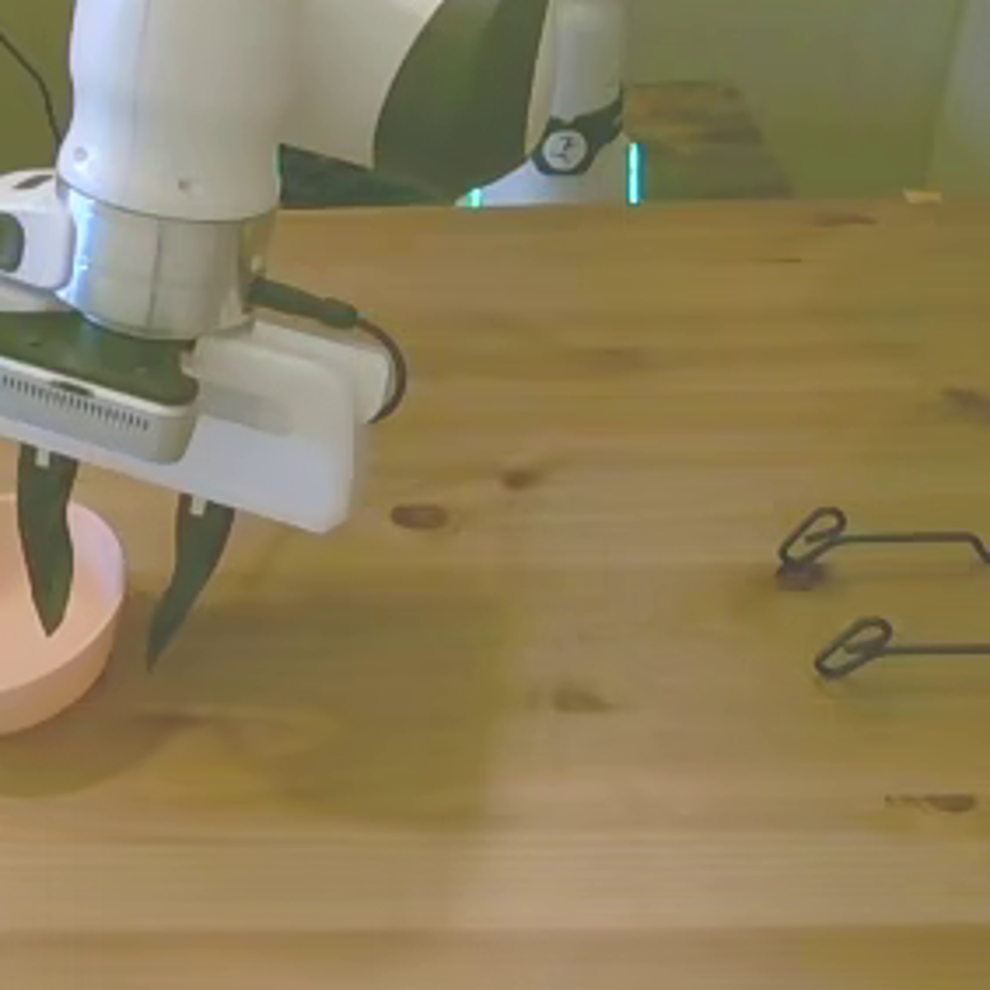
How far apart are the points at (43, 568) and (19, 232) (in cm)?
16.4
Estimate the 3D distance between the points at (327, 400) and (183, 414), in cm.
6.2
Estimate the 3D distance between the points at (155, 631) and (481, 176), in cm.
24.2
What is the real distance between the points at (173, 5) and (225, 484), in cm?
19.5
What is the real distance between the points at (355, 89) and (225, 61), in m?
0.081
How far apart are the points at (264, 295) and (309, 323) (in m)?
0.021
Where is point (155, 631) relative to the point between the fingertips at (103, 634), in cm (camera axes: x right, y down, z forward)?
2.7, -0.7, -2.3
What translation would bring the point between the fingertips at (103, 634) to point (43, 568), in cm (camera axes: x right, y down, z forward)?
-2.3, -3.3, -1.7
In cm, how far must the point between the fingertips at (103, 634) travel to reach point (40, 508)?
7.0
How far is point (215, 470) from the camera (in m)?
0.561
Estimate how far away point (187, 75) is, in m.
0.486
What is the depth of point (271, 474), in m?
0.555
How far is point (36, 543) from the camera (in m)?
0.608
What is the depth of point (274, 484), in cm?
55.5
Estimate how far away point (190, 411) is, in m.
0.556
